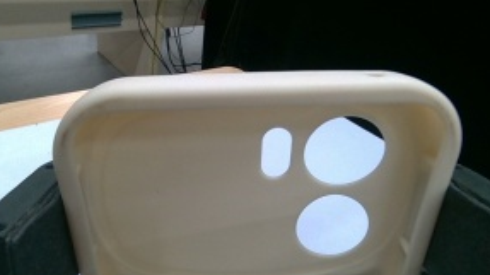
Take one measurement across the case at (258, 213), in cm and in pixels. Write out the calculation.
Actual span ≈ 7.9 cm
Endpoints: (67, 213), (436, 213)
Span in the image = 436 − 67 = 369 px
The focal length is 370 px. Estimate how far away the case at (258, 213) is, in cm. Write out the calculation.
Distance = focal length × actual span ÷ span in the image = 370 × 7.9 ÷ 369 = 7.9 cm
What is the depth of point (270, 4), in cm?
150.4
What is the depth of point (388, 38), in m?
1.213
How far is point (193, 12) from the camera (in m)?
1.785
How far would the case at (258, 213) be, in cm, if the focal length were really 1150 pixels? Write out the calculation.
Distance = focal length × actual span ÷ span in the image = 1150 × 7.9 ÷ 369 = 24.6 cm
